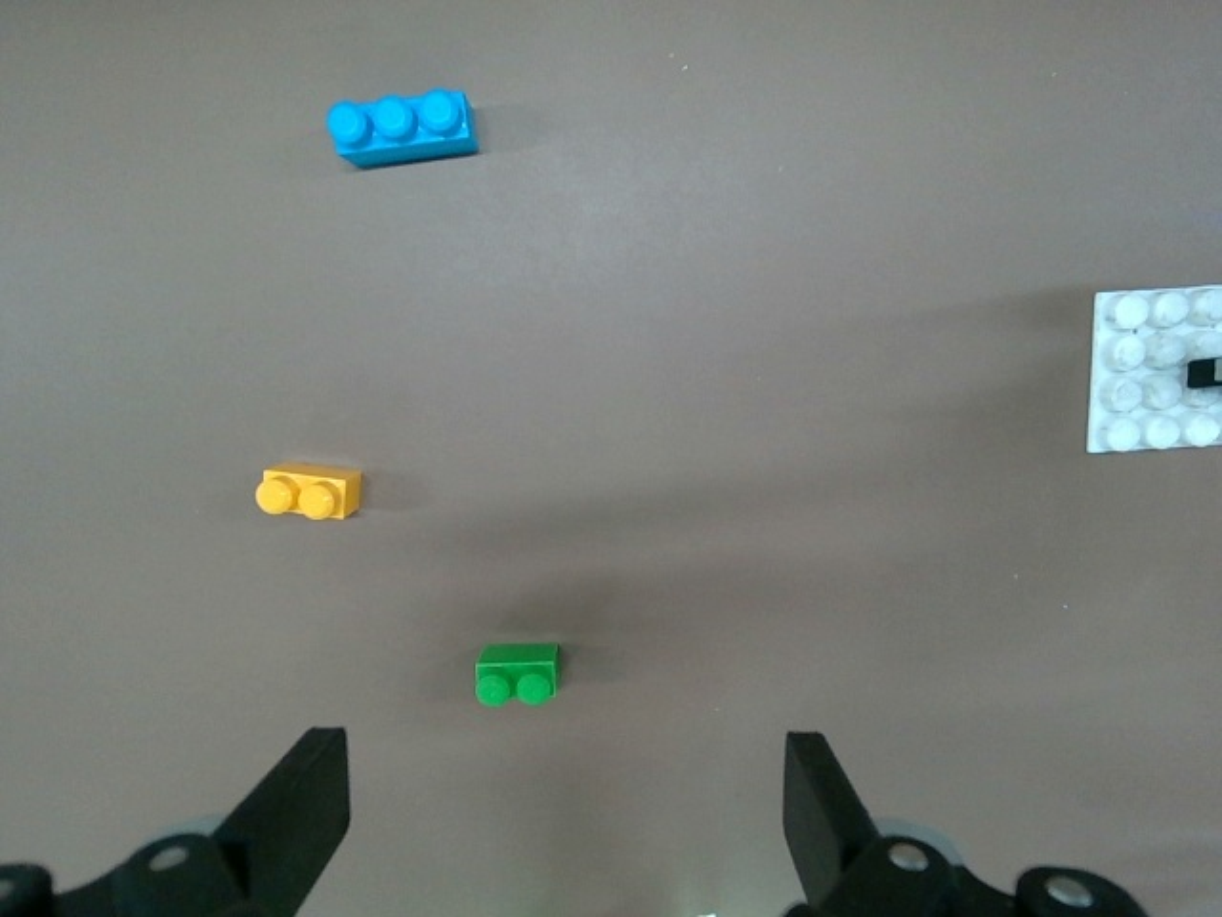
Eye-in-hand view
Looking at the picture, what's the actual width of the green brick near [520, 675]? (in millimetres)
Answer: 65
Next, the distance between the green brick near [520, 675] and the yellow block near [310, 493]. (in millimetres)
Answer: 213
